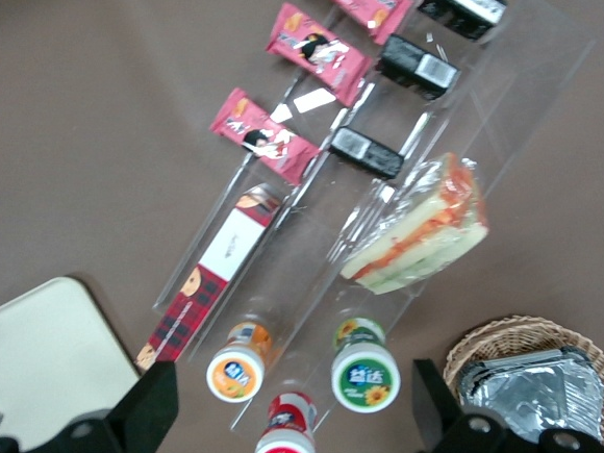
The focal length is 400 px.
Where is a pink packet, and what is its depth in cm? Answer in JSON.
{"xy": [299, 38], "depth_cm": 44.5}
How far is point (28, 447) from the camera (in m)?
0.602
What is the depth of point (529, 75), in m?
0.370
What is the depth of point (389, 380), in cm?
32.7
